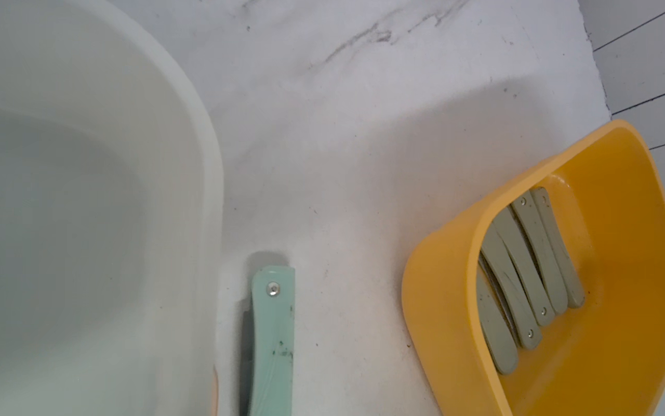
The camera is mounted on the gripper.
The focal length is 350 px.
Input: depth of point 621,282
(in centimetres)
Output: 29.7
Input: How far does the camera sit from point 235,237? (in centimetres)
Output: 16.2
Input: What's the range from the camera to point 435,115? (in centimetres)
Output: 24.7
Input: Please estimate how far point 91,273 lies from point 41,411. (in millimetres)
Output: 45
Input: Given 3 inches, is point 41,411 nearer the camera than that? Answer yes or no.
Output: no
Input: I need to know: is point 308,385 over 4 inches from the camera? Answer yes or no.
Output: yes
